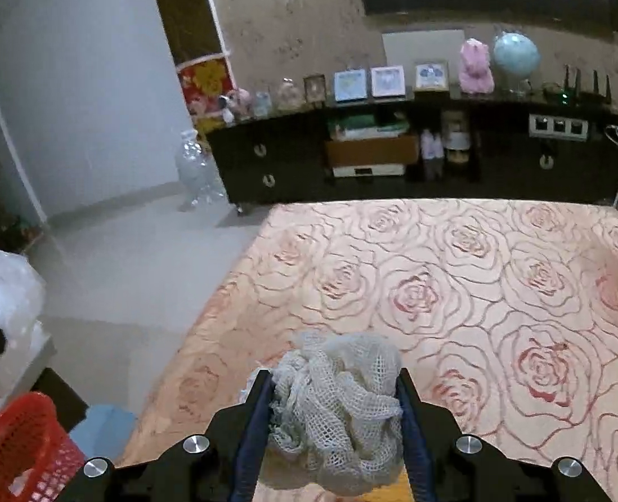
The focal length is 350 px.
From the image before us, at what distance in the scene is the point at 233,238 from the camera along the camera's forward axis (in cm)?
147.4

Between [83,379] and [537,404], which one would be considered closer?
[537,404]

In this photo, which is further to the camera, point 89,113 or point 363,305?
point 89,113

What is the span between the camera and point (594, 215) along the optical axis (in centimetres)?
43.0

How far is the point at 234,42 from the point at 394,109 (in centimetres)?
98.2

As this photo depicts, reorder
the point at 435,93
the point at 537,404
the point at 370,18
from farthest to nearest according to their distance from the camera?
the point at 370,18
the point at 435,93
the point at 537,404

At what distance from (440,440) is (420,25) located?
1.676 metres

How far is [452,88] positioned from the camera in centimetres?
111.8

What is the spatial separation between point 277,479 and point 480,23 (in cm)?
171.1

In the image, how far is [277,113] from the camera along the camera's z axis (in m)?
1.341

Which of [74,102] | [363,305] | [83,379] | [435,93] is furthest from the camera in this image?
[74,102]

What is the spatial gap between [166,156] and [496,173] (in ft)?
6.324

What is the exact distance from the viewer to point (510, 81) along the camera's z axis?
106.1 centimetres

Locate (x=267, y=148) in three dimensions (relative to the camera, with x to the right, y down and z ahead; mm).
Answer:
(-173, -426, 1392)

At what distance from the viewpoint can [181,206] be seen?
79.45 inches

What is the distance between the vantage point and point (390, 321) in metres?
0.359

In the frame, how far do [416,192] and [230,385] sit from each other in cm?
116.8

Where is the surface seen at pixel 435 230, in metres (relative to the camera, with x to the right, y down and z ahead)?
(0.182, -0.033, 0.483)

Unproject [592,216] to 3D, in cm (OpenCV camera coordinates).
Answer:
(45.9, -7.4, 42.8)

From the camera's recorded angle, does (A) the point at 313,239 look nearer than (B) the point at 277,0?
Yes

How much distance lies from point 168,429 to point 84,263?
6.353 ft

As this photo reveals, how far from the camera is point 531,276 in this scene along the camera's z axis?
0.360 m

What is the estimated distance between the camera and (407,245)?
467mm
